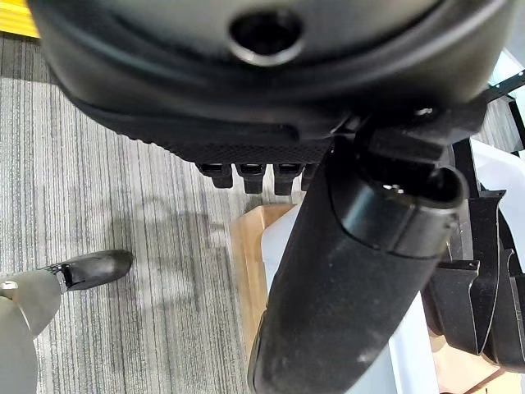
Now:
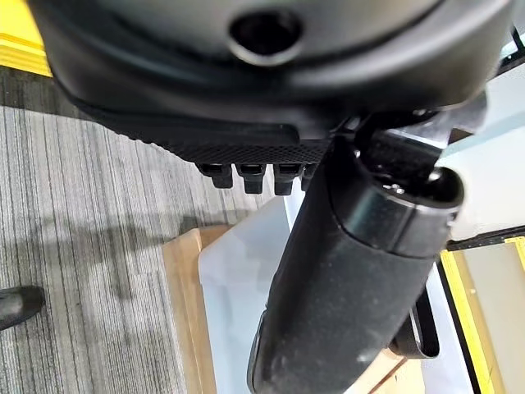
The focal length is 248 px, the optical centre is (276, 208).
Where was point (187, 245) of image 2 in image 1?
[252, 222]
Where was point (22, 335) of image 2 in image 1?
[114, 291]
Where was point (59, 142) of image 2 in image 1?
hidden
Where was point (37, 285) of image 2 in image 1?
[127, 249]
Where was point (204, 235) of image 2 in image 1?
[269, 213]
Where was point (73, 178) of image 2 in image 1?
[157, 158]
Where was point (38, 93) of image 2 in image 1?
hidden
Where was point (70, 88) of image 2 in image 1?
on the gripper
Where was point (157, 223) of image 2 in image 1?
[225, 202]
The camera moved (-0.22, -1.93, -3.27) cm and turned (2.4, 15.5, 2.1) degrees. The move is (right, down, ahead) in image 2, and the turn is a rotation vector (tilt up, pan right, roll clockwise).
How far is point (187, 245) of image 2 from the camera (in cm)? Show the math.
In image 1: (252, 222)
Lens distortion: small
Without the rotation = (252, 222) rotated by (-2.4, -15.5, -2.1) degrees = (181, 236)
Shift in y = 236 - 245 = -9 px, too small to triangulate
Estimated depth: about 60.7 cm
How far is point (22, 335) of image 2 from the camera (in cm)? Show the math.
In image 1: (114, 291)
Lens distortion: too large to triangulate
Estimated depth: about 43.5 cm
